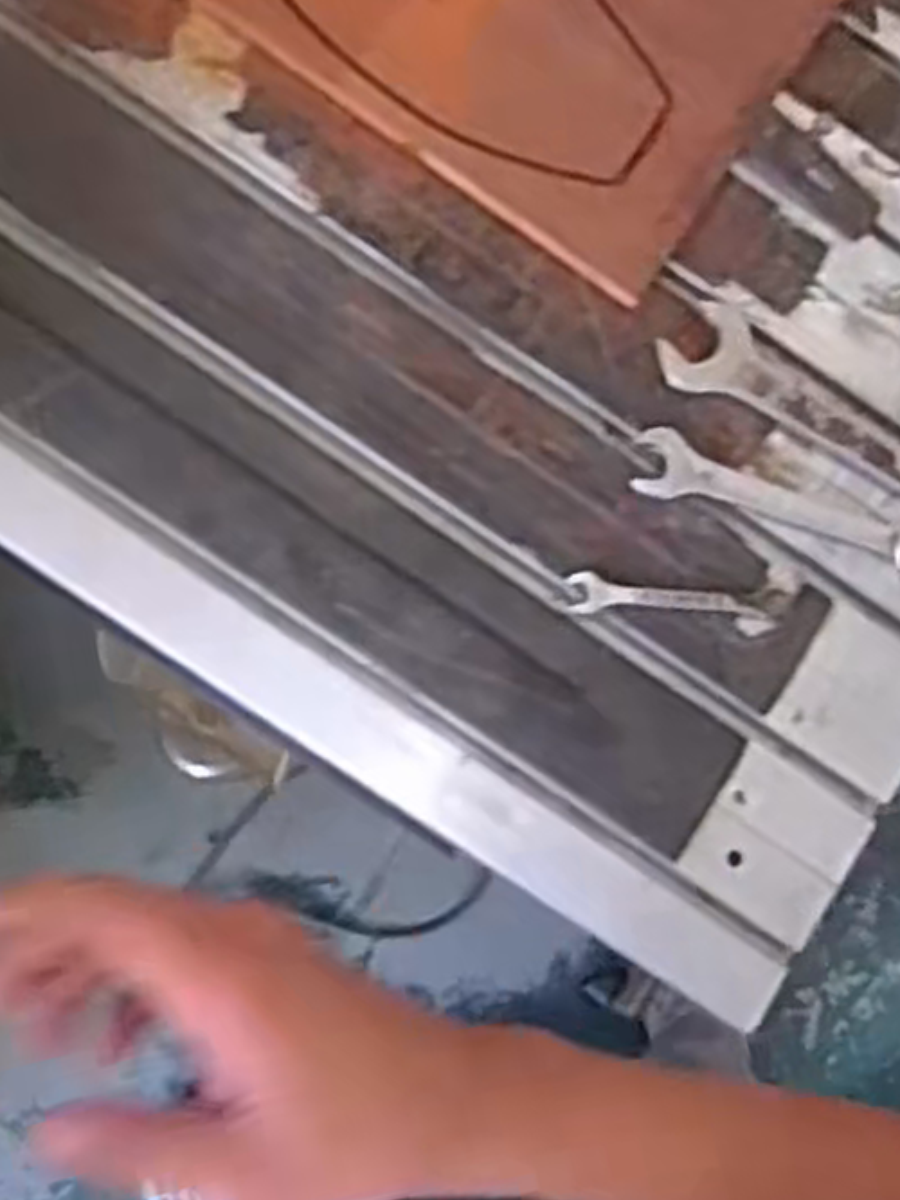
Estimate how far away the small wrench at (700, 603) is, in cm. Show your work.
Opposite edges: (561, 593), (782, 616)
True size across the view ≈ 12.8 cm
Size in the image = sqrt((782 - 561)^2 + (616 - 593)^2) = 222 px
Focal length ≈ 1390 px
Depth = focal length * true size / size in the image = 1390 * 12.8 / 222 = 80.1 cm
